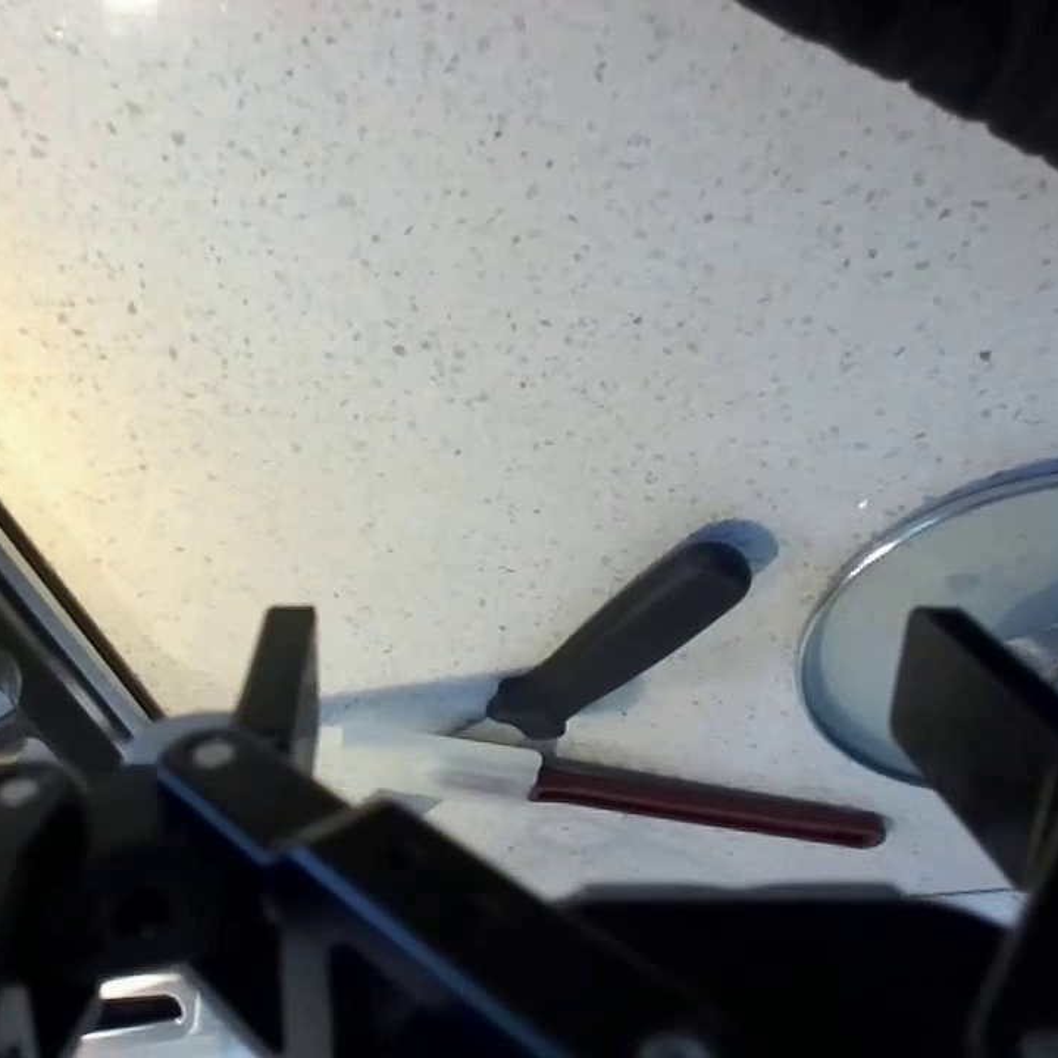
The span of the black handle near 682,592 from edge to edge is 2.9 cm.
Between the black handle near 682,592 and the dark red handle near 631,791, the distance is 13.5 cm.
